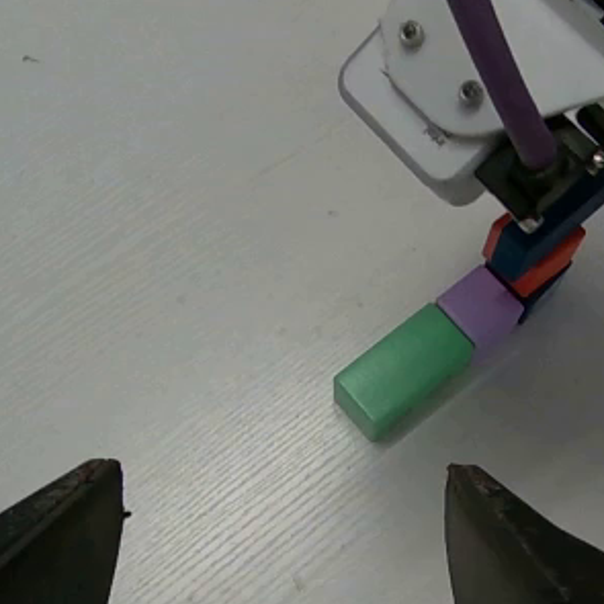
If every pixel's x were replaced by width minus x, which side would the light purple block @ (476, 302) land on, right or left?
Left.
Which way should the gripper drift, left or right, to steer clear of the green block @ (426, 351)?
Left.
